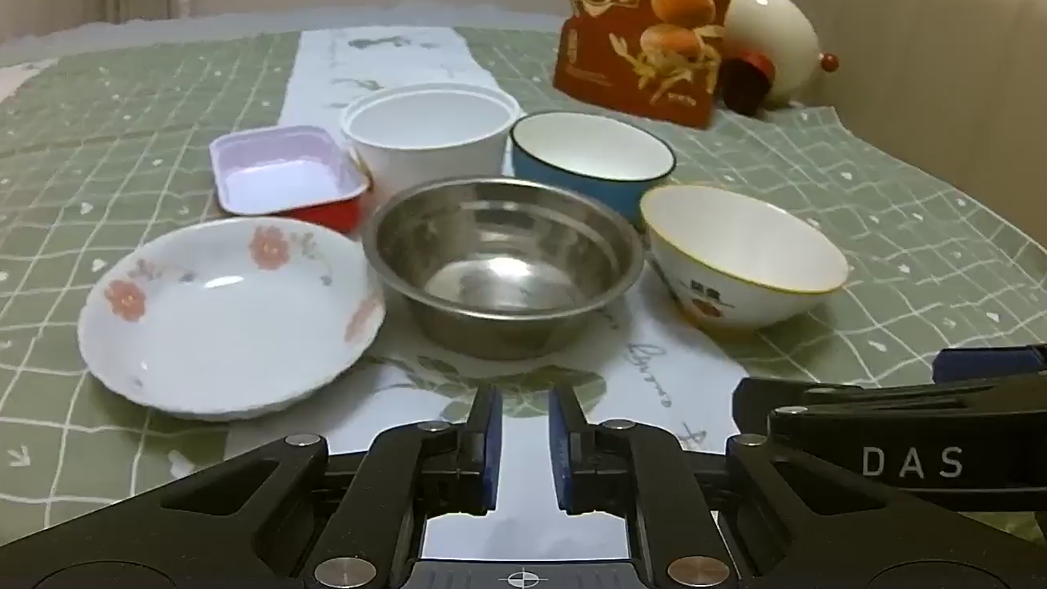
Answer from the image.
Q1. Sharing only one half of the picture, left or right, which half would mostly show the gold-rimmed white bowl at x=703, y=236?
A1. Right

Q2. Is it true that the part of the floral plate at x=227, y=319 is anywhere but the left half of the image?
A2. No

